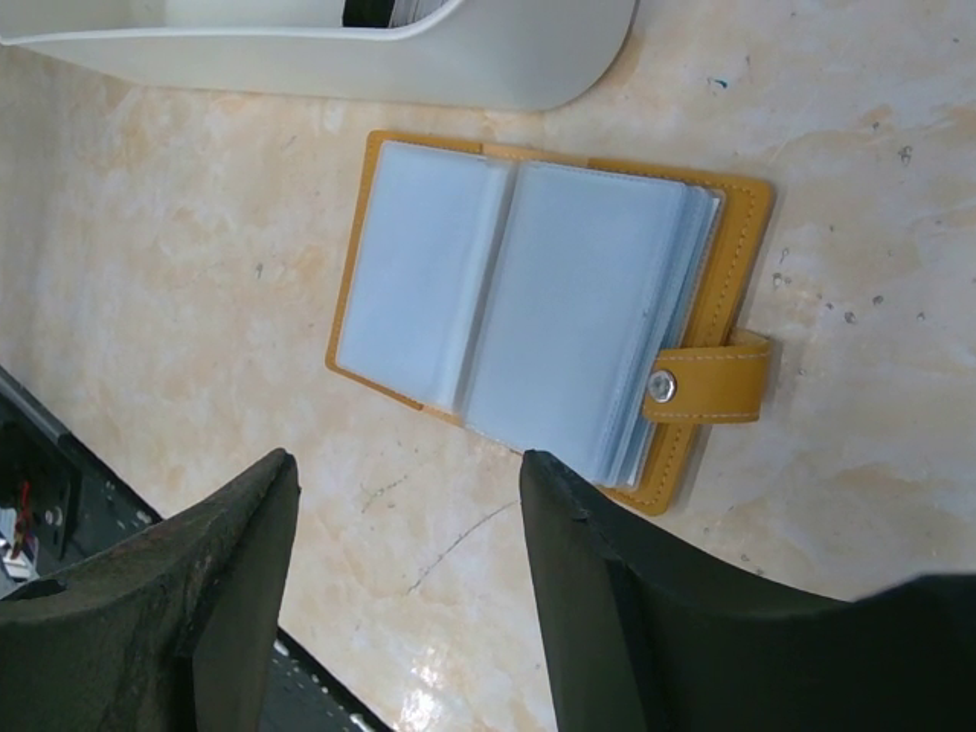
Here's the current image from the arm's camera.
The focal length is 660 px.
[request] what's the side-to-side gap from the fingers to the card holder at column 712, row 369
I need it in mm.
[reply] 83 right
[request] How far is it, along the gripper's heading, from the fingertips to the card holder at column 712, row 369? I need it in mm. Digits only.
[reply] 37
